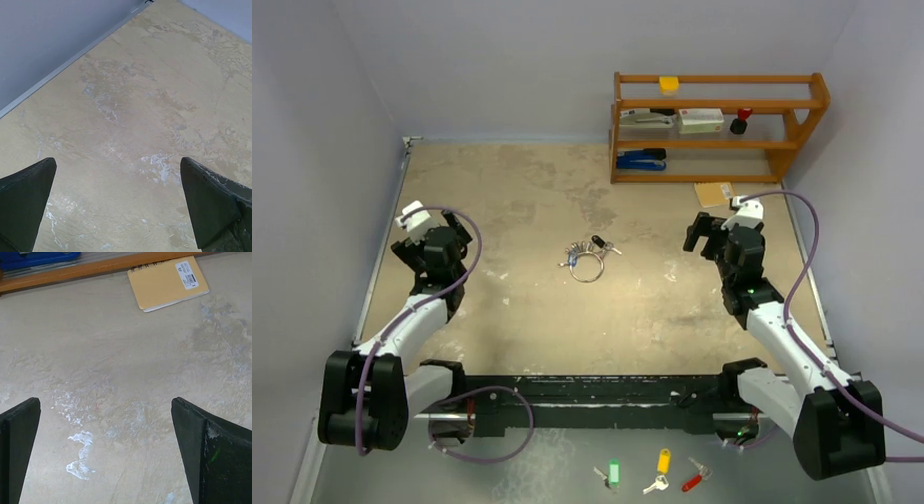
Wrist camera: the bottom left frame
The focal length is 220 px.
Prompt: How far from the camera would you say the tan notepad near (168,283) is? Reply in plain English.
Response: The camera's distance to the tan notepad near (168,283) comes out to 33.7 centimetres.

Prompt: What's the tan notepad near (168,283)'s width? Reply in plain English.
Response: The true width of the tan notepad near (168,283) is 10.5 centimetres.

